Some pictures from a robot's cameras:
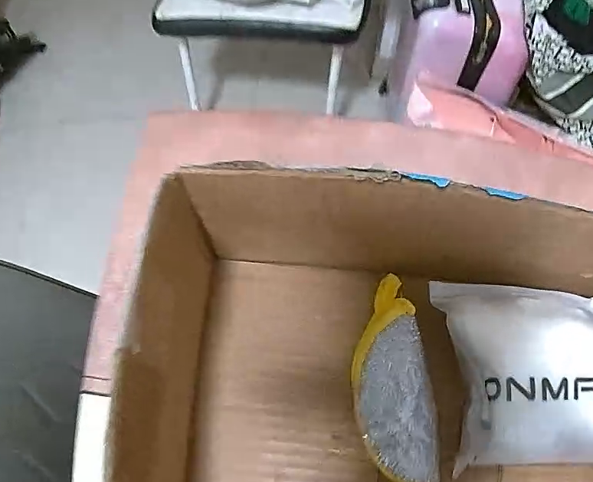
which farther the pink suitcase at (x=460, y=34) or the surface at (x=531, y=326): pink suitcase at (x=460, y=34)
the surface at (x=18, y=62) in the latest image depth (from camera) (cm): 144
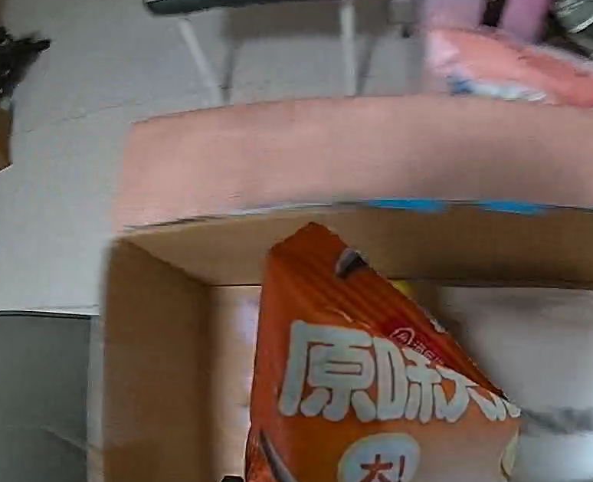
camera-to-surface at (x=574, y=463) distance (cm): 18
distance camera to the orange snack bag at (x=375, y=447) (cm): 7
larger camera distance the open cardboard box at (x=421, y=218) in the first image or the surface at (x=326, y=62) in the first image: surface at (x=326, y=62) in the first image
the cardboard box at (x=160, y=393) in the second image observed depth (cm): 22
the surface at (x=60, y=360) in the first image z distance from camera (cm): 34
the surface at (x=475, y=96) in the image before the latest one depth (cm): 85
